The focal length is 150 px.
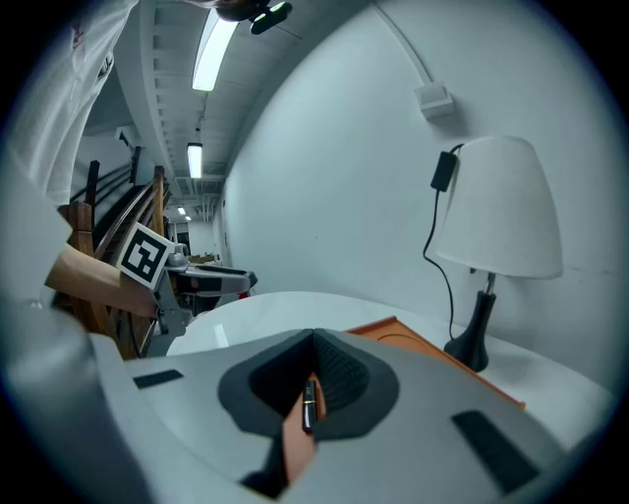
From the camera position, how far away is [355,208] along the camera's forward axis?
0.491 m

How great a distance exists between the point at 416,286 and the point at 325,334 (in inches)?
15.11

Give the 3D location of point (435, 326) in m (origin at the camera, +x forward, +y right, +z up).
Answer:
(0.295, 0.304, -0.182)

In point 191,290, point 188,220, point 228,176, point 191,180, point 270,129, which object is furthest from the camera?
point 188,220

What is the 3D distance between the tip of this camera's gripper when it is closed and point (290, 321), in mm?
324

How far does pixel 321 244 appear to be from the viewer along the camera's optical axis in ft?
2.123

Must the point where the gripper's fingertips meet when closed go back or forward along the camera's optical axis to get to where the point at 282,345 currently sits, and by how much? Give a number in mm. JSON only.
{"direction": "back", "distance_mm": 25}

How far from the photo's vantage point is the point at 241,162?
1.599 m

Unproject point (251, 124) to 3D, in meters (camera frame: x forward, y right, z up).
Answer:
(1.271, -0.728, 1.455)

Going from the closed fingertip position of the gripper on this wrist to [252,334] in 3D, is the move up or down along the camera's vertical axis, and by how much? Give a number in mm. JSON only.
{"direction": "down", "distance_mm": 150}

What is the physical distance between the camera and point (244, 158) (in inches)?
58.56

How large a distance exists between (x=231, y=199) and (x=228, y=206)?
36.6 centimetres

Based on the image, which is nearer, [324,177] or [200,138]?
[324,177]

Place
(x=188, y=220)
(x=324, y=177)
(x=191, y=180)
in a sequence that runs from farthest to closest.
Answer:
(x=188, y=220) → (x=191, y=180) → (x=324, y=177)

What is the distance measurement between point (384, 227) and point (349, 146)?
324mm

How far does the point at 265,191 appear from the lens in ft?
3.465

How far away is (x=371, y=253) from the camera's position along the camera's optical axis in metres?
0.470

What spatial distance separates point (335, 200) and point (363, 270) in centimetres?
28.3

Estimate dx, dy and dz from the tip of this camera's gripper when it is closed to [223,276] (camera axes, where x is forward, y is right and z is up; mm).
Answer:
(87, -127, 22)

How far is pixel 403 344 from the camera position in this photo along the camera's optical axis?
18.8cm

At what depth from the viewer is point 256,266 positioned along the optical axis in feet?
4.797

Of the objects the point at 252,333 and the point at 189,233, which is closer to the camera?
the point at 252,333

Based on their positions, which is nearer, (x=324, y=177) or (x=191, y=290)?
(x=191, y=290)

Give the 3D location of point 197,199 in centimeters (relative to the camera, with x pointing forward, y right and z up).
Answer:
(333.8, -330.3, 153.3)

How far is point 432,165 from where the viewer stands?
284 millimetres

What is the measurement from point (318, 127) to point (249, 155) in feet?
3.860

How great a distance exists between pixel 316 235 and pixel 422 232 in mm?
427
